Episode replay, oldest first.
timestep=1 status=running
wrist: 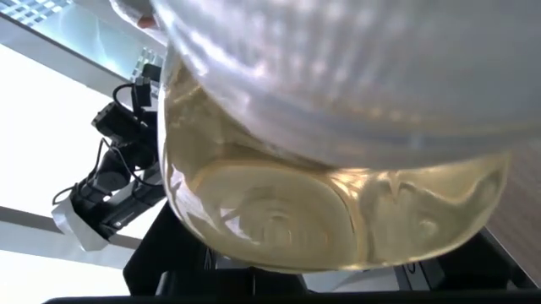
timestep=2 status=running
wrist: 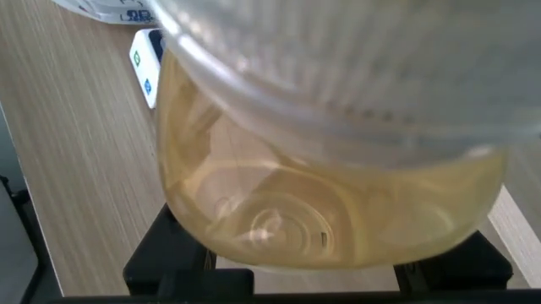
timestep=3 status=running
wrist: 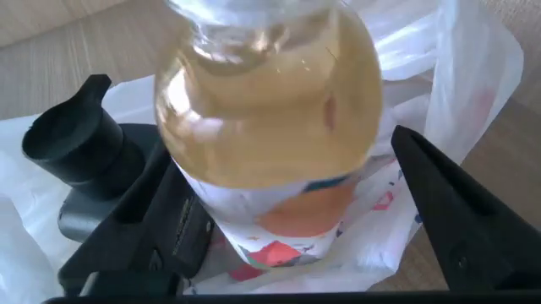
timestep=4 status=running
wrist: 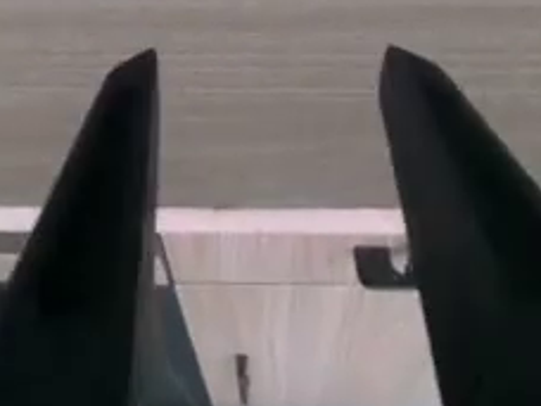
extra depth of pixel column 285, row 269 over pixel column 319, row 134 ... 6.2 cm
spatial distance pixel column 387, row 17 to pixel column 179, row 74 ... 12.5 cm
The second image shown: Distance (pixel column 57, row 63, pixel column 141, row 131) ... 13.0 cm
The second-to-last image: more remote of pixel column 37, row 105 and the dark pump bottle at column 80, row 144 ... pixel column 37, row 105
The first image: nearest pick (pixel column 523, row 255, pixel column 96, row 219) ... pixel column 523, row 255
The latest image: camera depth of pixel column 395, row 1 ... 44.8 cm
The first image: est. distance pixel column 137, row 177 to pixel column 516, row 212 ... 61.0 cm
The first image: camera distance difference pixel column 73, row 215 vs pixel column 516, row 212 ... 26.3 cm
